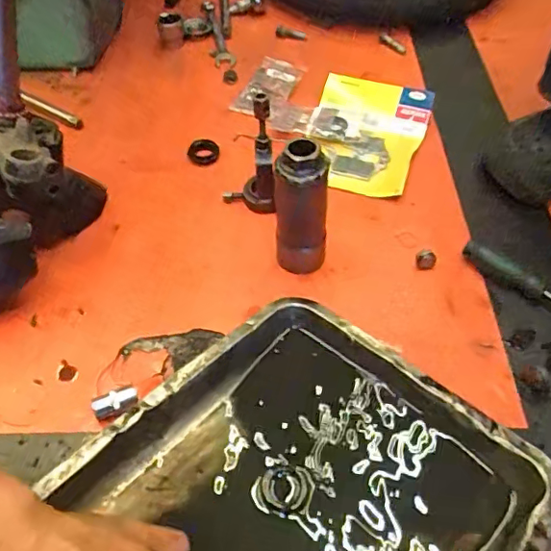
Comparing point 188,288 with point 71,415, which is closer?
point 71,415

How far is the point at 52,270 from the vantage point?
1.983 feet

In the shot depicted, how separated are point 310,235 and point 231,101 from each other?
36.8 cm

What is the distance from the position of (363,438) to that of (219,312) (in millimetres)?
193

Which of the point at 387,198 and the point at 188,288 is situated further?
the point at 387,198

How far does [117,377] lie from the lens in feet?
1.69

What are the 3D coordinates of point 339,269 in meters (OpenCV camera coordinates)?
(0.073, -0.007, 0.605)

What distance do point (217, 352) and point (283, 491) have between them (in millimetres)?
128

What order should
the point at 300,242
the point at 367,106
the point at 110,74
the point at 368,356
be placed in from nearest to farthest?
the point at 368,356 → the point at 300,242 → the point at 367,106 → the point at 110,74

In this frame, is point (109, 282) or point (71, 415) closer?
point (71, 415)

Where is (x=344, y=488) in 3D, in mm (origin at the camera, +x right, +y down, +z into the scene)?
(56, 173, 433)

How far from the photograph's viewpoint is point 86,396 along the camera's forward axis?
0.50 metres

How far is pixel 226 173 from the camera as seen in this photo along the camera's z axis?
27.92 inches

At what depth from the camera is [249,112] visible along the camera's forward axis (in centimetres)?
79.3

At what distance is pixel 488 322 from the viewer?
54.5 cm

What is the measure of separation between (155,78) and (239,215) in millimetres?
362

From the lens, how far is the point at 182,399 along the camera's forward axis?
470 millimetres

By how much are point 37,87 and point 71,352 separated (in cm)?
49.7

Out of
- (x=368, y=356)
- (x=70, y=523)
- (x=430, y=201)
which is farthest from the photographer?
(x=430, y=201)

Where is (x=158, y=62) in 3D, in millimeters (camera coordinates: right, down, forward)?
(-193, -352, 887)

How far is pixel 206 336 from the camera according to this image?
21.41 inches

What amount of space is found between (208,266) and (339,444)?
243mm

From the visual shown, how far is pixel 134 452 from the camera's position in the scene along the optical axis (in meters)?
0.44
